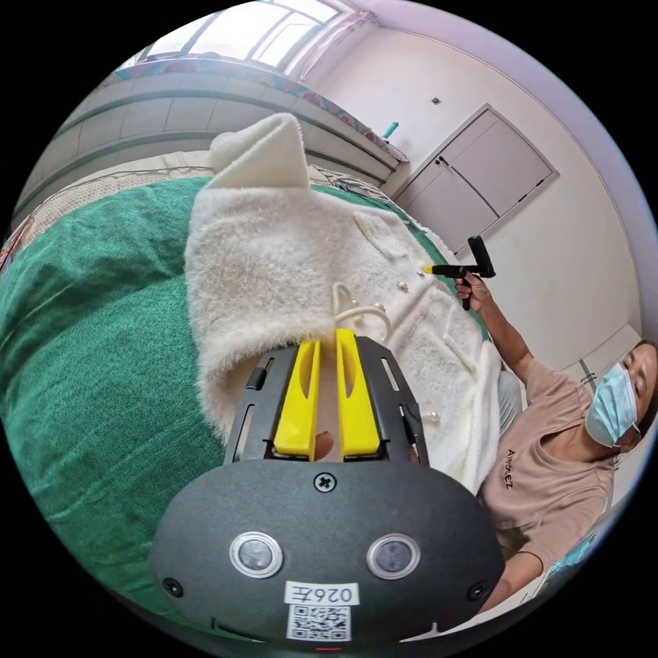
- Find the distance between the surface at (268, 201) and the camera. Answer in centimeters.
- Approximately 20.4 cm
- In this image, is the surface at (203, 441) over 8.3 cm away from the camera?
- Yes
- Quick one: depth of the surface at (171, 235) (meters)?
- Approximately 0.168 m
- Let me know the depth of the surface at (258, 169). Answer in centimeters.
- Approximately 20.1 cm
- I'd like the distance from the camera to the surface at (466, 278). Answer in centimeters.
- Approximately 42.0 cm
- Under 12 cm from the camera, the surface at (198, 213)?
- No
